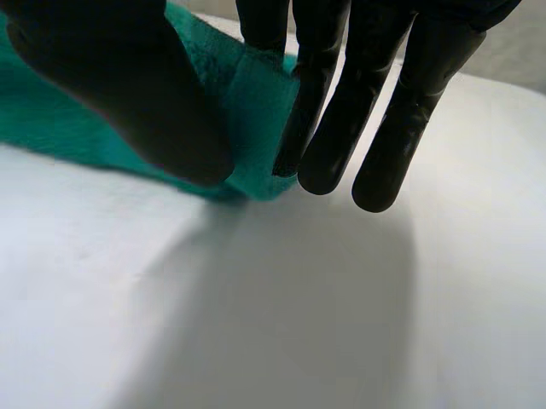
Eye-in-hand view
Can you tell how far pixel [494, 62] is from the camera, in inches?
22.2 inches
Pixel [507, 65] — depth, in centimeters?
56.1 centimeters
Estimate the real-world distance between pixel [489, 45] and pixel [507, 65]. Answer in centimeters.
4.7 centimeters
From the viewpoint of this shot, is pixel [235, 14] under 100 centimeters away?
yes
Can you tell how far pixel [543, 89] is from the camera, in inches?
22.2 inches
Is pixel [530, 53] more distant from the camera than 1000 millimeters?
no
